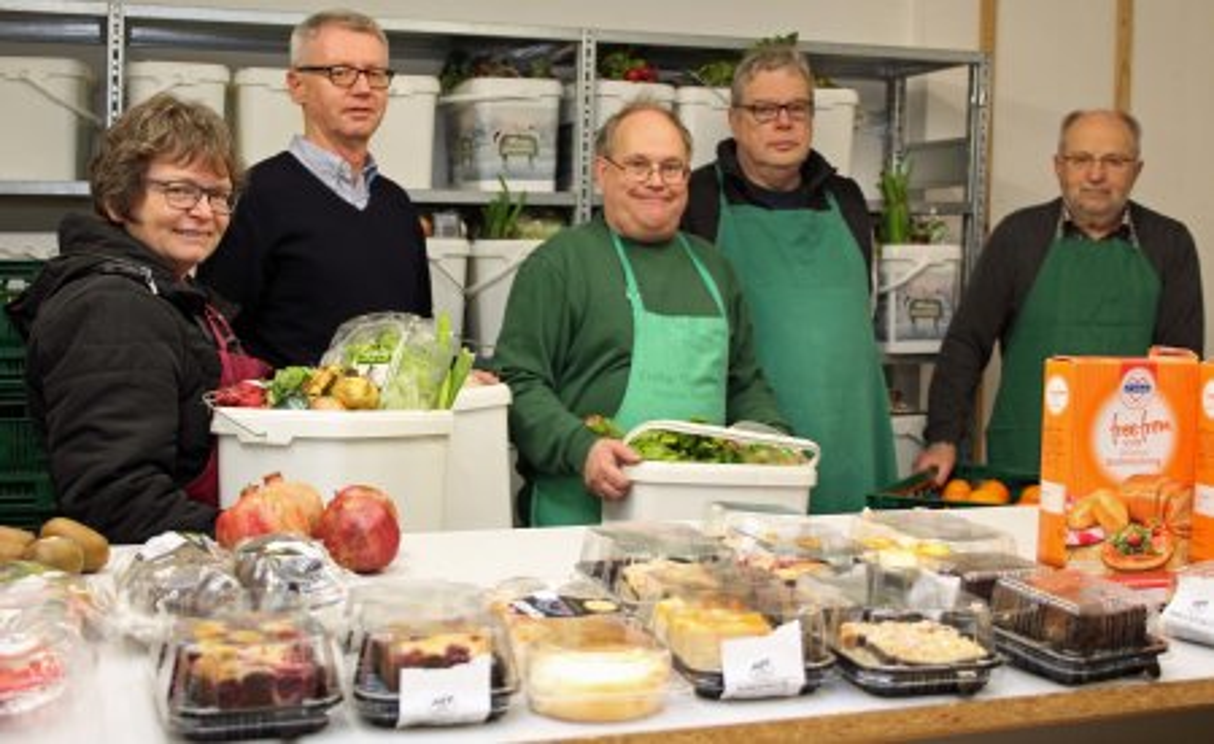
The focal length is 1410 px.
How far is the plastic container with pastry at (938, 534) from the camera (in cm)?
185.9
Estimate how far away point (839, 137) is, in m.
4.537
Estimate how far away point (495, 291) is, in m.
4.195
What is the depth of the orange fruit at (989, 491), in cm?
327.0
